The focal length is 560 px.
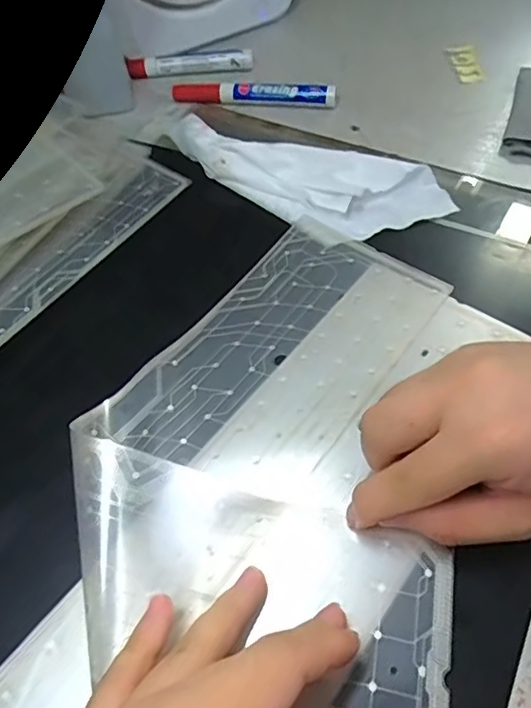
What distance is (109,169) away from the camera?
1.276 ft

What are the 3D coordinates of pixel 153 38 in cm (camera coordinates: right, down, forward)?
(-10.3, -29.0, 51.0)

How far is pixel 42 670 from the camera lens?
232 mm

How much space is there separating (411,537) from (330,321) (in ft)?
0.430

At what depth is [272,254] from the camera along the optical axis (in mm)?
365

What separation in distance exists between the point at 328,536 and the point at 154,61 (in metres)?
0.454

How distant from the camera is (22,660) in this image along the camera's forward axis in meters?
0.236

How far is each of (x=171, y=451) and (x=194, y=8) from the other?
0.433 meters

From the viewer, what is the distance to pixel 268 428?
0.291 metres

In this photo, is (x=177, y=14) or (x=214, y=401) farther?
(x=177, y=14)

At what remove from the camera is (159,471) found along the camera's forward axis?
251 mm

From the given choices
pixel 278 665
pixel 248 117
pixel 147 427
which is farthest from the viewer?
pixel 248 117

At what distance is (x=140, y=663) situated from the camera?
0.208 m

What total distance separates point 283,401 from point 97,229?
176mm

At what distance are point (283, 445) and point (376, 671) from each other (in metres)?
0.107

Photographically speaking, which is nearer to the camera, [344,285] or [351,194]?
[344,285]

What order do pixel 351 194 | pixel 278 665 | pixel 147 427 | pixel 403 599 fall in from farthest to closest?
1. pixel 351 194
2. pixel 147 427
3. pixel 403 599
4. pixel 278 665

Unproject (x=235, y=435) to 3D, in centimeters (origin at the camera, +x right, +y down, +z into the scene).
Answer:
(-1.6, 4.2, 29.0)

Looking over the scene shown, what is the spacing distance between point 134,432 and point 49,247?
145mm

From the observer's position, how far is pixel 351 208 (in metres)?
0.385

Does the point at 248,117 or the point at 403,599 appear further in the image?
the point at 248,117

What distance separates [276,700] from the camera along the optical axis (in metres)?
0.171

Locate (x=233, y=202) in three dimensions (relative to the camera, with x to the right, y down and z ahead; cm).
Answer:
(-2.3, -10.9, 40.2)
